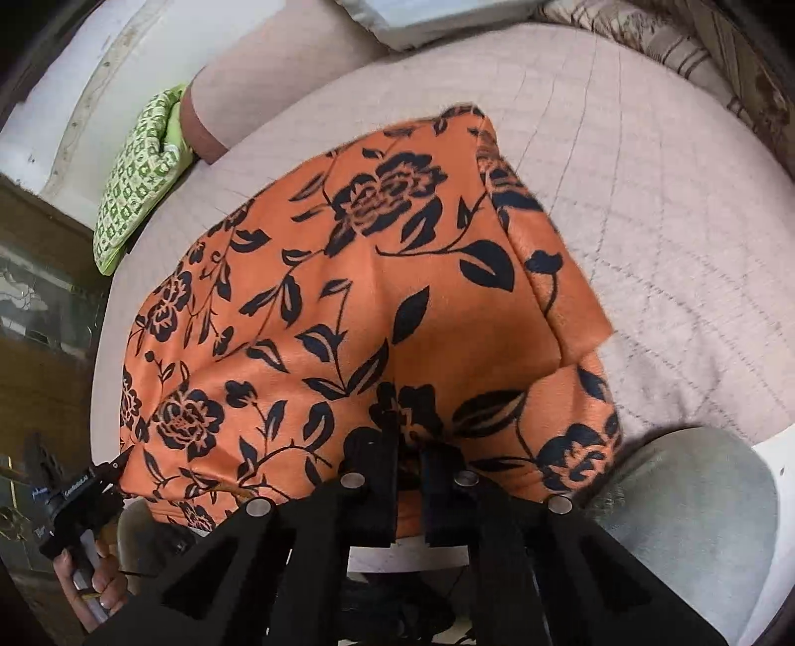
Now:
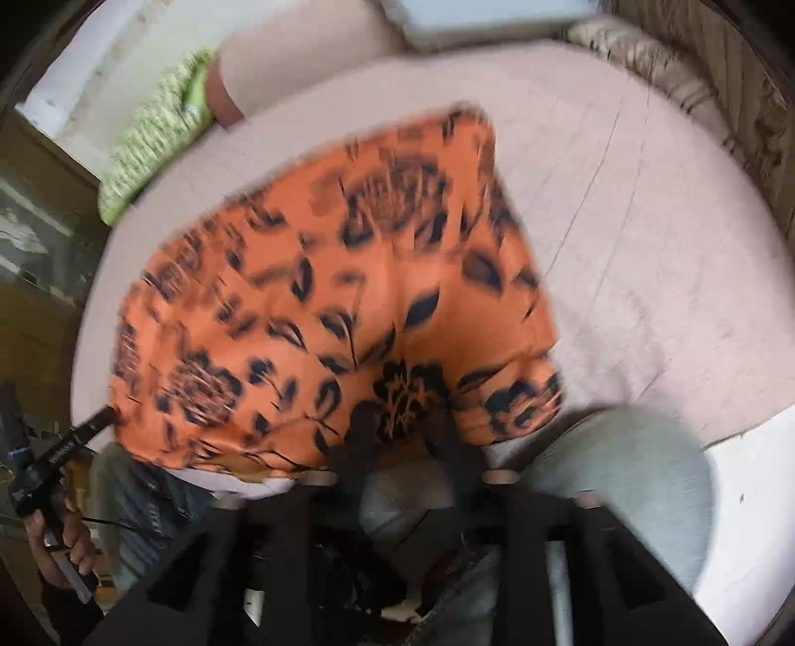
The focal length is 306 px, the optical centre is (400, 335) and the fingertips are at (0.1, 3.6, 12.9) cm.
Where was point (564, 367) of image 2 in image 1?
[617, 398]
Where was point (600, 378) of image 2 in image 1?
[658, 404]
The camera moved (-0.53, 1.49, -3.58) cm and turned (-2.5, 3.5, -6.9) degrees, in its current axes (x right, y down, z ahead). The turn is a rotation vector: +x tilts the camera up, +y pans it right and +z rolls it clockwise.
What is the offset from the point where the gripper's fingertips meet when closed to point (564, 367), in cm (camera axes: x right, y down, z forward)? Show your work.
Same point in image 1: (617, 398)
Lens distortion: too large to triangulate
Depth ≈ 15.7 cm
Right of the camera ≈ 9.4 cm
Down from the camera ≈ 1.9 cm
Offset = (right, down, depth) - fingertips = (9.4, 1.9, 15.7) - (0.1, 3.6, 12.9) = (9.3, -1.7, 2.8) cm
Between the fingers? no
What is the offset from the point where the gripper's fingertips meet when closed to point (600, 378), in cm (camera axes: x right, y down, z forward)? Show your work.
Same point in image 1: (658, 404)
Lens distortion: too large to triangulate
Depth ≈ 14.8 cm
Right of the camera ≈ 11.6 cm
Down from the camera ≈ 2.5 cm
Offset = (right, down, depth) - fingertips = (11.6, 2.5, 14.8) - (0.1, 3.6, 12.9) = (11.5, -1.1, 1.9) cm
Between the fingers? no
